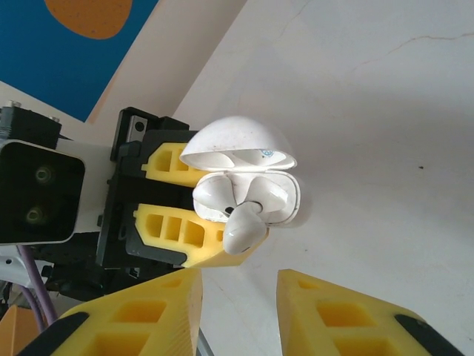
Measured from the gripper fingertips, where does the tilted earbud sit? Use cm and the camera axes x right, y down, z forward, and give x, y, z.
(0.2, -1.6, 0.5)
